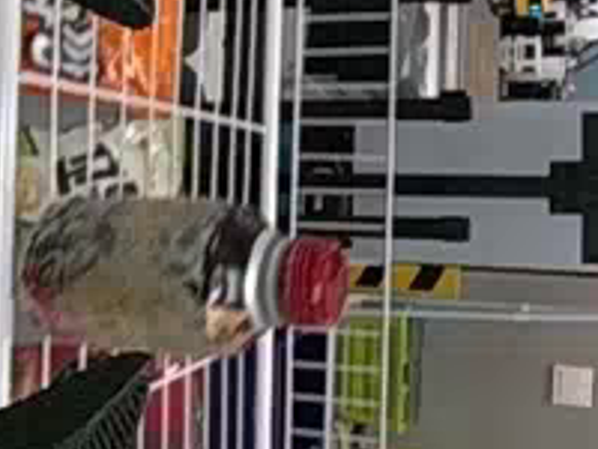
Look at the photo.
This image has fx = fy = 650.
Work out how far pixel (438, 223) is from pixel (449, 387). Answer in mm. Format: JSON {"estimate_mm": 725}
Can you estimate how far pixel (165, 205) is from the red-capped bottle at (156, 276) in mm? Format: JSON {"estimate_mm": 36}
Checking: how far is pixel (261, 270) from my camera right now in mm? Format: JSON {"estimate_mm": 262}
Find the depth of the red-capped bottle at (156, 276). Answer in mm. Format: JSON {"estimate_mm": 260}
which is deeper pixel (55, 291) or pixel (449, 387)
Format: JSON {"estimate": "pixel (449, 387)"}
Check if pixel (438, 223) is closer to camera than pixel (512, 435). Format: JSON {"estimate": true}
Pixel (165, 205) — depth in mm? Format: JSON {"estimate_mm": 283}
What distance separates pixel (369, 381) from the camera in mm? Format: JSON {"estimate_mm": 1820}
